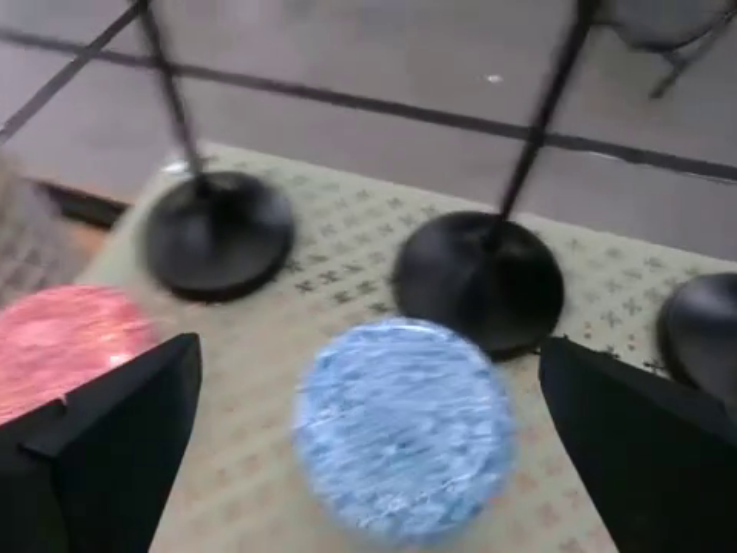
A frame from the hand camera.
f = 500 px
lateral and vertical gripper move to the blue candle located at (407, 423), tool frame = right 1 cm; down 3 cm
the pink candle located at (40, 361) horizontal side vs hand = left
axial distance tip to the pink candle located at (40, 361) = 4 cm
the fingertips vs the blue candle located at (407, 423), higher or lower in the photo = higher
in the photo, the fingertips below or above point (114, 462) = above
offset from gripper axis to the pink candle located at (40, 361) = left 10 cm; down 2 cm
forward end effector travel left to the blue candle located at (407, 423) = 2 cm
